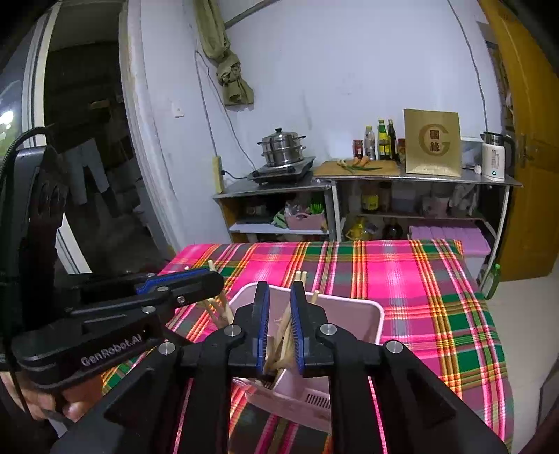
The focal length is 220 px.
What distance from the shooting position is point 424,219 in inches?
45.49

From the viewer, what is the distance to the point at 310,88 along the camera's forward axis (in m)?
1.186

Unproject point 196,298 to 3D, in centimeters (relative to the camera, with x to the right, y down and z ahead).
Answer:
(-5.2, 4.1, 12.7)

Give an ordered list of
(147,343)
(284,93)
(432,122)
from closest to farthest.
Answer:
(147,343) → (432,122) → (284,93)

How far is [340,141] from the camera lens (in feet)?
4.257

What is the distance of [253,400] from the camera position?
0.208 m

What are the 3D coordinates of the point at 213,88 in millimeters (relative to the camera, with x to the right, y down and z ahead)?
(-439, -997, 1181)

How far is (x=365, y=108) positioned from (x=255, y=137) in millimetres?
834

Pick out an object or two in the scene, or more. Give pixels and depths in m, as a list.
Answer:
- steel steamer pot [282,148]: 1.172 m

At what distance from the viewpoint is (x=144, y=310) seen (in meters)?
0.082

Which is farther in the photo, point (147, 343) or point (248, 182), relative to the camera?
point (248, 182)

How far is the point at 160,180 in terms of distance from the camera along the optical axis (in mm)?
1022

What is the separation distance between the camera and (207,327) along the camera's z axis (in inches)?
14.05

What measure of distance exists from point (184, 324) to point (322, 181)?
0.906m

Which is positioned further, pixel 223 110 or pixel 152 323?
pixel 223 110

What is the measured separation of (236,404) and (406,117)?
3.663 feet

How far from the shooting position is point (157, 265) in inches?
77.38

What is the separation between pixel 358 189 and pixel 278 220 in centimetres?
54.5
